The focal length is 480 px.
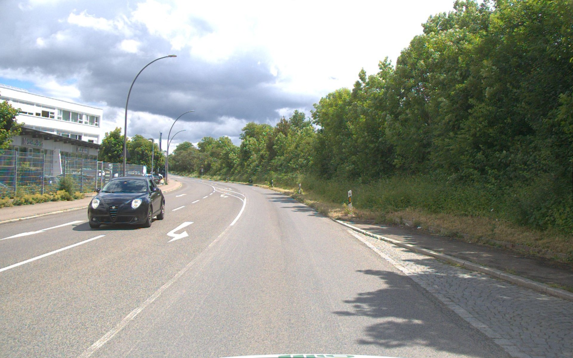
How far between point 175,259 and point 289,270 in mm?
2248

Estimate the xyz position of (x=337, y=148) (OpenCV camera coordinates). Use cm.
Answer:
(312, -175, 3230)

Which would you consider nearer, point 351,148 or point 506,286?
point 506,286

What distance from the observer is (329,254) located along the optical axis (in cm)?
975

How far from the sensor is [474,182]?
52.1ft

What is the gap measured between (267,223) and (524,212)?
771 cm

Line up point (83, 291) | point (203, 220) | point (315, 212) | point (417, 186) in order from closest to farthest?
1. point (83, 291)
2. point (203, 220)
3. point (417, 186)
4. point (315, 212)

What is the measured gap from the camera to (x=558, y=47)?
1201cm

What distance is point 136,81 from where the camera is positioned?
35.7 meters

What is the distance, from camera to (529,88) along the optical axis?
13413mm

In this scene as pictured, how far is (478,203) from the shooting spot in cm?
1437

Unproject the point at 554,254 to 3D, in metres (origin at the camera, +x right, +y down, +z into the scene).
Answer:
(5.34, 1.52, 9.76)

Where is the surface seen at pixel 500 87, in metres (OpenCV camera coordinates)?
(6.24, -2.52, 14.35)

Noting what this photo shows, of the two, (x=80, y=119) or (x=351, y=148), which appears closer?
(x=351, y=148)

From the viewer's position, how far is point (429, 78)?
20499 millimetres

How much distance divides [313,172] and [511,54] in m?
32.9

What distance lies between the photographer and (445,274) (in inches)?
313

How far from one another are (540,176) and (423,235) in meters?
3.17

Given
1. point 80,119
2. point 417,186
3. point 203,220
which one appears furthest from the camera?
point 80,119

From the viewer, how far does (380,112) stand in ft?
86.8

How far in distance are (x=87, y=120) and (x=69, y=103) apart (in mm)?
5361

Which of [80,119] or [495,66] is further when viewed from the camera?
[80,119]

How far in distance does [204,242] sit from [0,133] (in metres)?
15.3
